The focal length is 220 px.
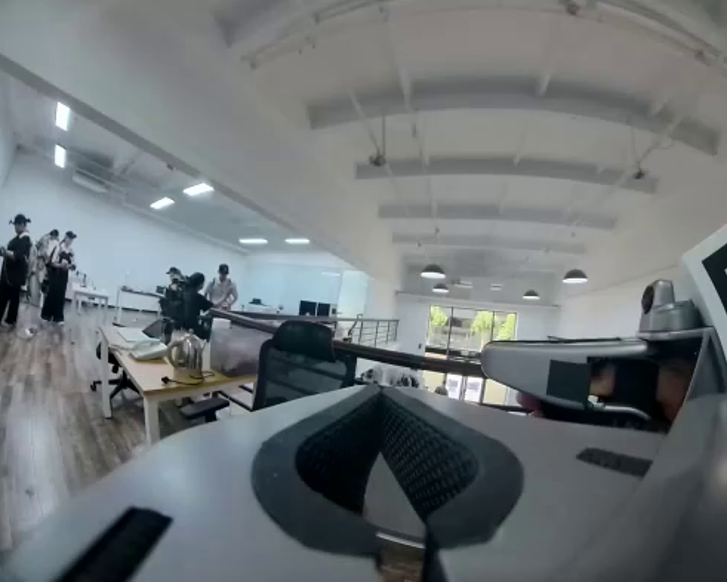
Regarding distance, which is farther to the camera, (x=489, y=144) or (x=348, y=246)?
(x=348, y=246)

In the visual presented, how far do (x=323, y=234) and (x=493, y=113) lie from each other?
2983 millimetres

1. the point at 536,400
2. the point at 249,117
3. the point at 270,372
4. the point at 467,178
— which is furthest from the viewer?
the point at 467,178

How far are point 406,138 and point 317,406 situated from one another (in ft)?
11.982

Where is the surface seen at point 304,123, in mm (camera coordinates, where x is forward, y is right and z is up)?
(2513, -824, 2217)

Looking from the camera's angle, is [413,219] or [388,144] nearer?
[388,144]

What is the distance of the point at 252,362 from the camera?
1298 millimetres

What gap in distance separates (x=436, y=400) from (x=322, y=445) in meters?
0.051

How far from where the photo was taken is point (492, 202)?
419.1 centimetres

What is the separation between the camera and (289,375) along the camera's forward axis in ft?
3.674

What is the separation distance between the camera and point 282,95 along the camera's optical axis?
6.873ft

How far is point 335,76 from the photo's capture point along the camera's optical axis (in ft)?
6.136

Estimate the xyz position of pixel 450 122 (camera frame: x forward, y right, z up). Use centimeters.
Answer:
(239.5, 114.2, 224.8)

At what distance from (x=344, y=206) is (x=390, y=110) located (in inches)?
77.59

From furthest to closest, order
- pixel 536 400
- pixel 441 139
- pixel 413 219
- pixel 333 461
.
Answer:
1. pixel 413 219
2. pixel 441 139
3. pixel 536 400
4. pixel 333 461

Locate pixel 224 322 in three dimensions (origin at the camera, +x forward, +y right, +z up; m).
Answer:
(1.600, -1.075, -0.249)

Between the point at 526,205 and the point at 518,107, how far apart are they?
2.958m

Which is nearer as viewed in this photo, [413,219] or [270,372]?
[270,372]

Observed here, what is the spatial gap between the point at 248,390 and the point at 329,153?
3364mm

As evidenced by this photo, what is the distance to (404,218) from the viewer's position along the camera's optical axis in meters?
5.082

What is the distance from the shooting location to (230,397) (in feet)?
6.119

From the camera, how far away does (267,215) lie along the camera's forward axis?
2.520m

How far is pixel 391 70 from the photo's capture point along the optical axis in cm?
175.9
